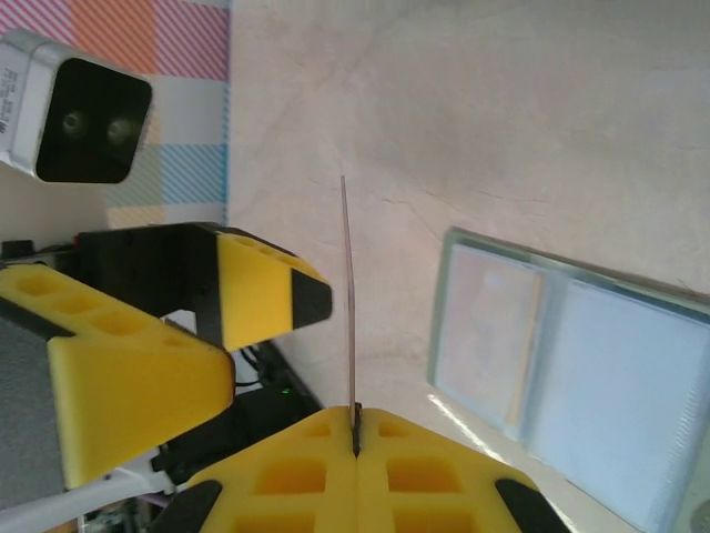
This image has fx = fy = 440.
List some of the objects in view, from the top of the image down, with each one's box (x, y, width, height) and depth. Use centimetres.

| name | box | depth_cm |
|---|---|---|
| colorful checkered cloth | [0, 0, 230, 227] | 61.0 |
| clear plastic case | [429, 237, 281, 296] | 19.1 |

